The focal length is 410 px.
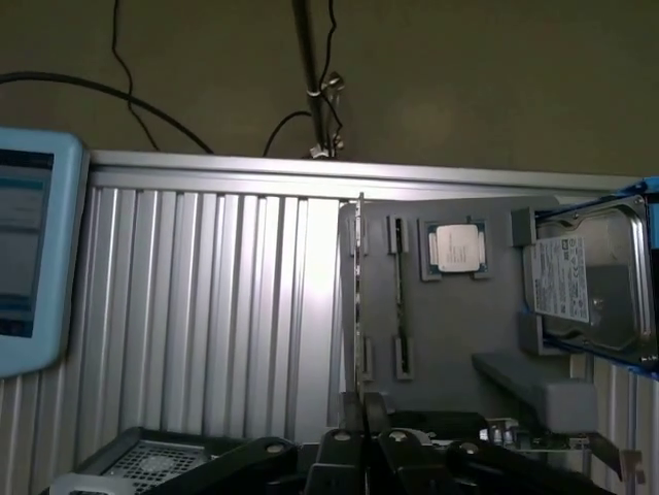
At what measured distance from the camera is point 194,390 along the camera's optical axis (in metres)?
0.38

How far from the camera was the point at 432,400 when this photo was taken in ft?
1.21

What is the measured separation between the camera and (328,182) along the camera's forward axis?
1.294ft

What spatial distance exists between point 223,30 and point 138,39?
27.1 cm

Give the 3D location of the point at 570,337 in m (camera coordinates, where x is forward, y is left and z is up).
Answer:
(0.298, -0.180, -0.063)

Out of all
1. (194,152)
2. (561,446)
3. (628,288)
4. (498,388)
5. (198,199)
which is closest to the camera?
(628,288)

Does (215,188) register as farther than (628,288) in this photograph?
Yes

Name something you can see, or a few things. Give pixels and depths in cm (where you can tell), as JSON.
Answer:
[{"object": "ram", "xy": [358, 300]}, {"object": "unfilled stick holder", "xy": [371, 359], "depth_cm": 36.6}, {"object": "loose processor", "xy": [457, 248], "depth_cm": 36.3}, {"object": "hard drive", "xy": [583, 285], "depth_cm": 27.8}]

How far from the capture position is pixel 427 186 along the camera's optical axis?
395 millimetres

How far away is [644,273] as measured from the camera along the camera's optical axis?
228 mm

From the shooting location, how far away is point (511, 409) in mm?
364

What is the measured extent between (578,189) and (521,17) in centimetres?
116.4

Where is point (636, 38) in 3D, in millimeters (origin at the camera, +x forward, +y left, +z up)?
(1243, -954, 660)

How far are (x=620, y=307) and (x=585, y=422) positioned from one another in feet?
0.23

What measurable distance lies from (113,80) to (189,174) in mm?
1101

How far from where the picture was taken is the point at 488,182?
1.271ft

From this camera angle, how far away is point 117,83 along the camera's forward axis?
1246 mm

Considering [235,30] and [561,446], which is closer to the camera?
[561,446]
